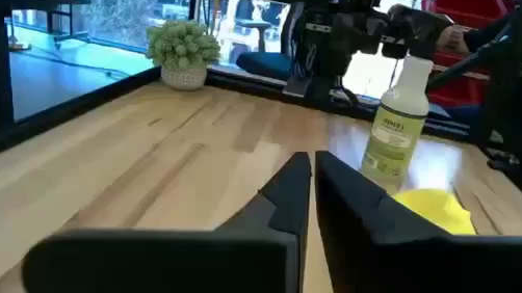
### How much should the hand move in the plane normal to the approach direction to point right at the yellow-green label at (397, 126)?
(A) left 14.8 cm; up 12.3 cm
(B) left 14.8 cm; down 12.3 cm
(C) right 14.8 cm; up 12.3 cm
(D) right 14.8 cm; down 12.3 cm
D

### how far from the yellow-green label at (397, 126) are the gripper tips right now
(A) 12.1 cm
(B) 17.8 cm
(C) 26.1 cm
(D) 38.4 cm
D

